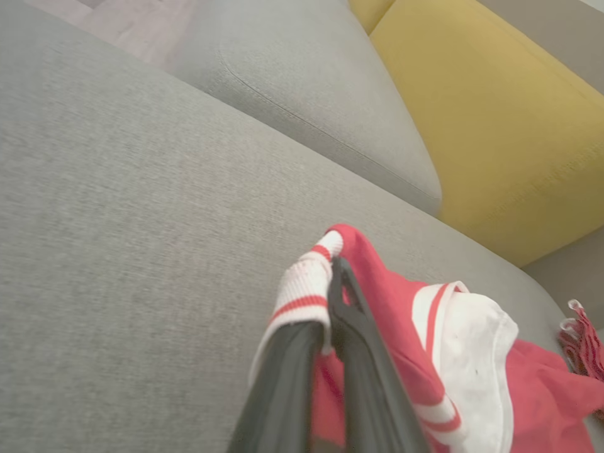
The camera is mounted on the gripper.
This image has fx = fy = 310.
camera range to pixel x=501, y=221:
63.8 centimetres.
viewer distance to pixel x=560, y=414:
25.2 centimetres.
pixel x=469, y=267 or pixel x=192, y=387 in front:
Pixel x=192, y=387.
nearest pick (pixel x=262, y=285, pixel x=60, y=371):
Pixel x=60, y=371.
